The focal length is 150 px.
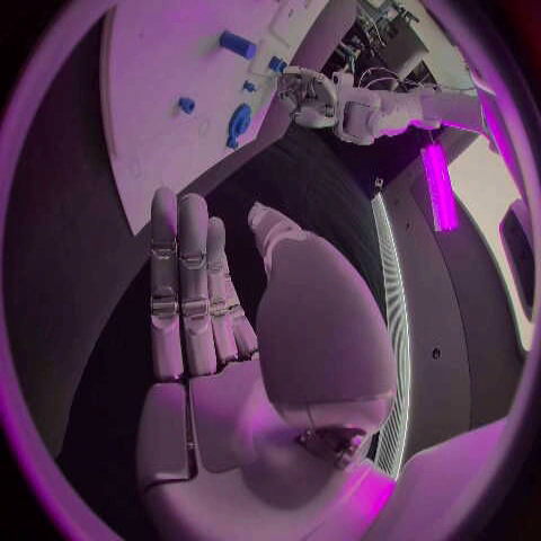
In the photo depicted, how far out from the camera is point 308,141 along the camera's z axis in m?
1.746

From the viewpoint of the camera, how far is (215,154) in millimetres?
267

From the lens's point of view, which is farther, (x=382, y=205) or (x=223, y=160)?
(x=382, y=205)

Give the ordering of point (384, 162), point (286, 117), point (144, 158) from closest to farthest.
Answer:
point (144, 158) → point (286, 117) → point (384, 162)

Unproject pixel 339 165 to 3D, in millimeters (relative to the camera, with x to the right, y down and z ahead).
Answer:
(1185, -1353, 2051)

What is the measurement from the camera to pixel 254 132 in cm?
36.0

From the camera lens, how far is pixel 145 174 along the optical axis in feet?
0.444

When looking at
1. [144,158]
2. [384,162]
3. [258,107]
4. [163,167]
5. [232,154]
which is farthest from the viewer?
[384,162]

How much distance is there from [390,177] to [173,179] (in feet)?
10.721

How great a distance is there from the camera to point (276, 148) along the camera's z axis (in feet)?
4.266

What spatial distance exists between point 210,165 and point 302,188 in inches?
45.95

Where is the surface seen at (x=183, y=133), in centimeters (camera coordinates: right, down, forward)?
(-10.8, -14.3, 15.1)

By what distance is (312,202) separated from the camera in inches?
50.35

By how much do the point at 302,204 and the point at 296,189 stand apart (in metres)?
0.126

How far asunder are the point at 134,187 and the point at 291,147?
171.3 centimetres

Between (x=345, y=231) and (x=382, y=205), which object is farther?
(x=382, y=205)

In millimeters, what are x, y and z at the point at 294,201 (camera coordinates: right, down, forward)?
(232, -445, 1159)

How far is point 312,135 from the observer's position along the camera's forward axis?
1.925m

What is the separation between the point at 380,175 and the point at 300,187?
208.4 centimetres

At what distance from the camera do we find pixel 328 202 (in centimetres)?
142.4

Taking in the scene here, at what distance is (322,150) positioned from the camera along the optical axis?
74.69 inches

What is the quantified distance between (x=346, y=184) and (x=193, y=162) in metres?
2.290
